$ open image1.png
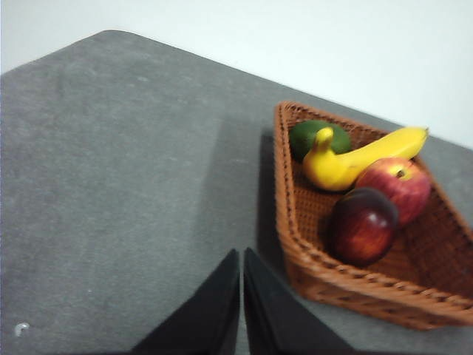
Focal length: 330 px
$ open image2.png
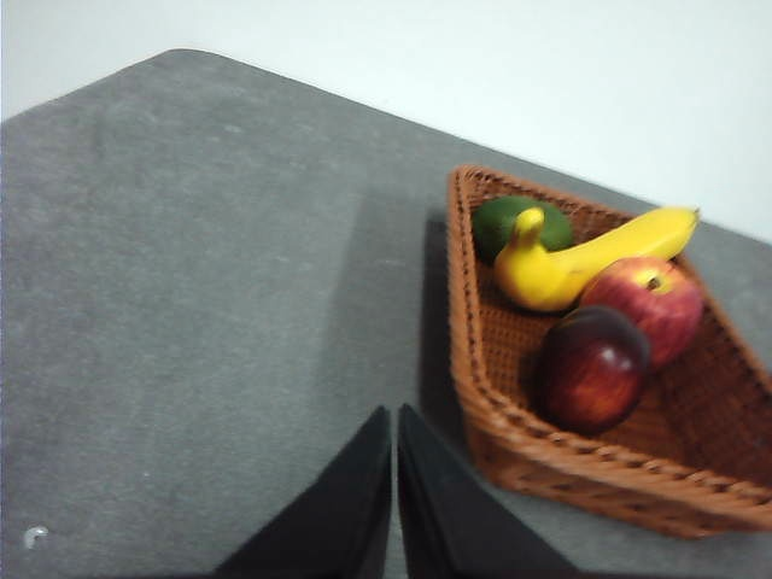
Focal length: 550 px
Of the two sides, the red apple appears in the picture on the right.
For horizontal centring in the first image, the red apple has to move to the left.
